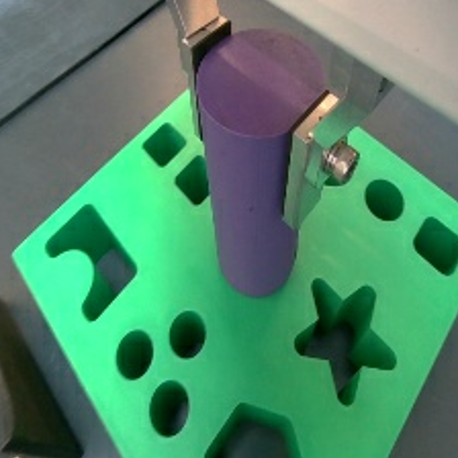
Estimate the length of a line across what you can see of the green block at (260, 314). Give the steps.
Actual size ≈ 24.5 cm
Opposite edges: (56, 214), (418, 391)
Size in pixels = sqrt((418 - 56)^2 + (391 - 214)^2) = 403 px
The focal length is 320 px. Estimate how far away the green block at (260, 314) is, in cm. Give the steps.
Depth = focal length * actual size / size in pixels = 320 * 24.5 / 403 = 19.5 cm
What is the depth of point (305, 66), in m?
0.130
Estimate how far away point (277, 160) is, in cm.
12.3
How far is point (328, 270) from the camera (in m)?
0.201
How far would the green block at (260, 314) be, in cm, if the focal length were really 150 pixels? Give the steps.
Depth = focal length * actual size / size in pixels = 150 * 24.5 / 403 = 9.1 cm
